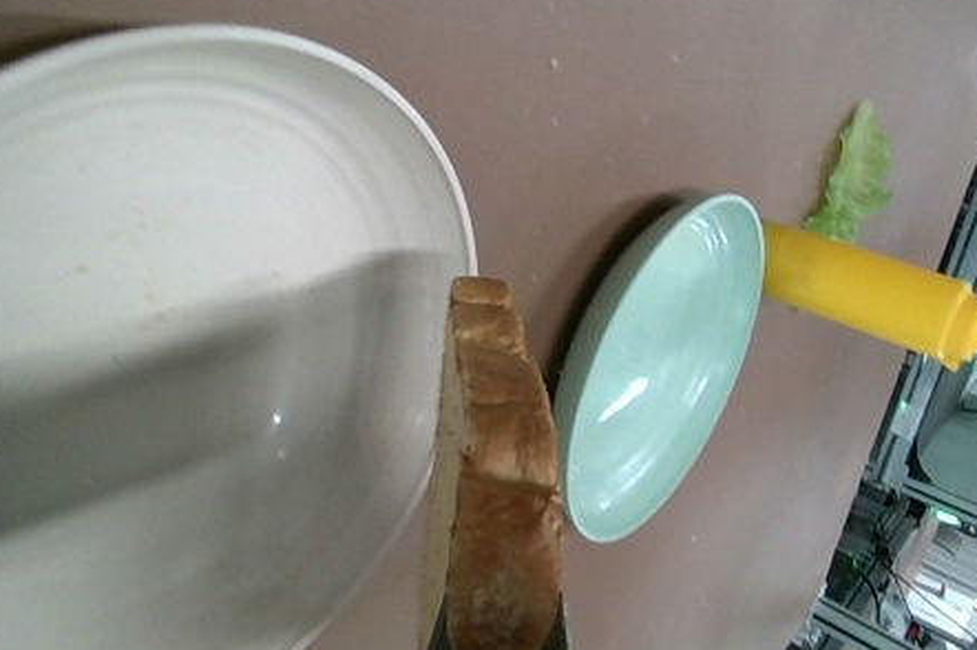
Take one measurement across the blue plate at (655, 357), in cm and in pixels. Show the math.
True size ≈ 18.9 cm
Edges: (576, 530), (728, 196)
Apparent size = √((728 - 576)² + (530 - 196)²) = 367 px
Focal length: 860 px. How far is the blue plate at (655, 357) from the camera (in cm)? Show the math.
Distance = focal length · true size / apparent size = 860 · 18.9 / 367 = 44.3 cm
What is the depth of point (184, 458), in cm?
23.3
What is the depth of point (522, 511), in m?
0.137
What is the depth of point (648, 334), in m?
0.460
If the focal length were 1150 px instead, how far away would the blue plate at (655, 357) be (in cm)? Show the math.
Distance = focal length · true size / apparent size = 1150 · 18.9 / 367 = 59.2 cm
